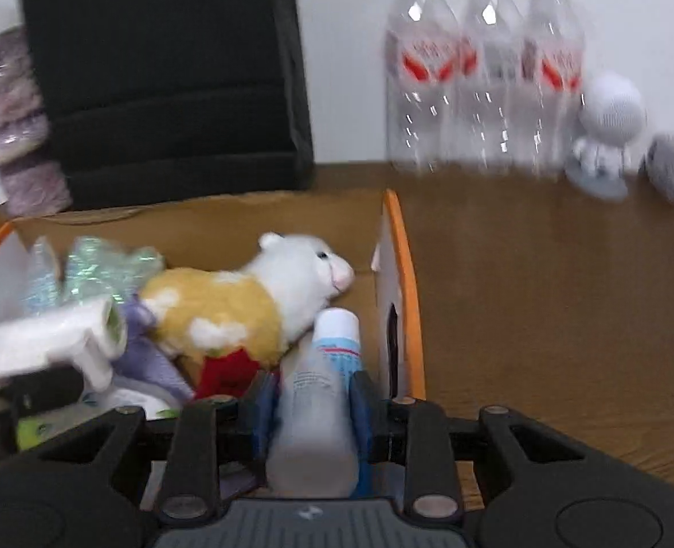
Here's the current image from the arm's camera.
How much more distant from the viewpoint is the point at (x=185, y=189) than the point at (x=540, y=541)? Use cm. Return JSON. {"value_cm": 34.1}
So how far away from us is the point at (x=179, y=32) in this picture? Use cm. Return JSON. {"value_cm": 28.7}
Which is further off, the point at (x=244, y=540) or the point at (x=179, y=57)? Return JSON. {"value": "point at (x=179, y=57)"}
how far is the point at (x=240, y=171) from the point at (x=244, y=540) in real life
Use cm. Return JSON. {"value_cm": 35.8}
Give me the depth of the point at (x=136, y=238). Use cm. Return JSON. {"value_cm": 29.8}
